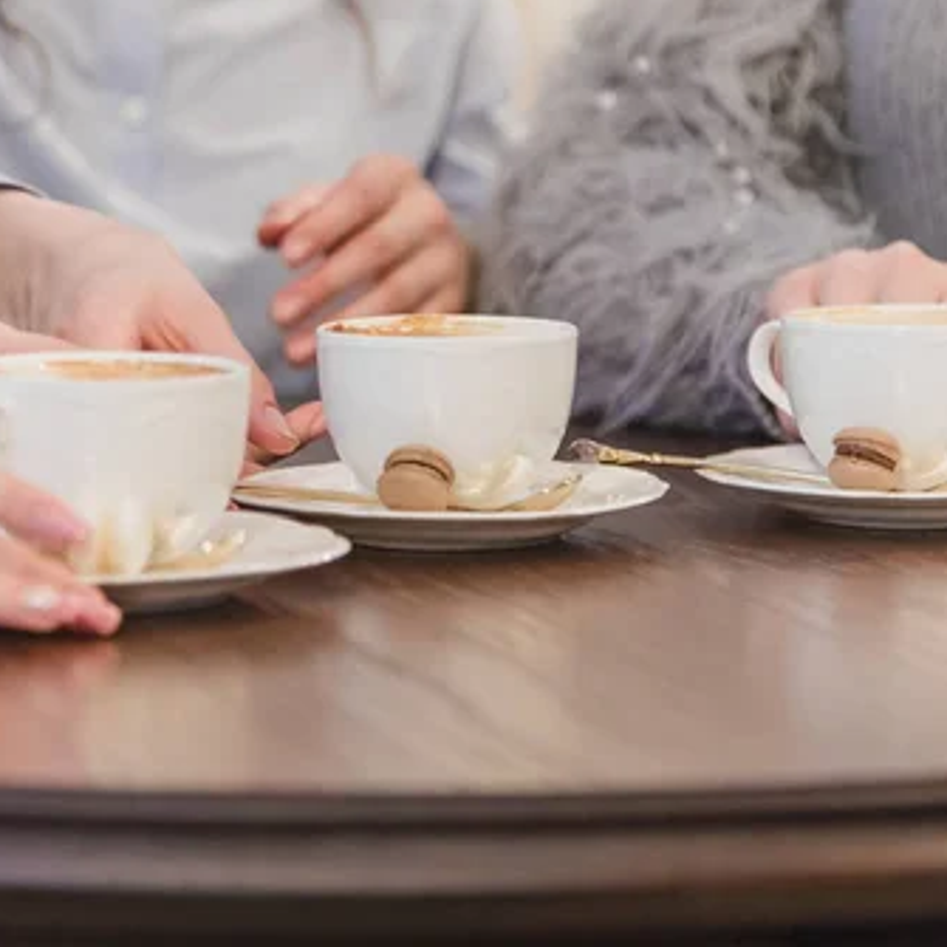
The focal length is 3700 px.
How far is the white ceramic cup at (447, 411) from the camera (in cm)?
129.4
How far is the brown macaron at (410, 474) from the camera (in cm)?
129.2
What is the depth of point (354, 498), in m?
1.337
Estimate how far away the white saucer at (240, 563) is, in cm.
120.0
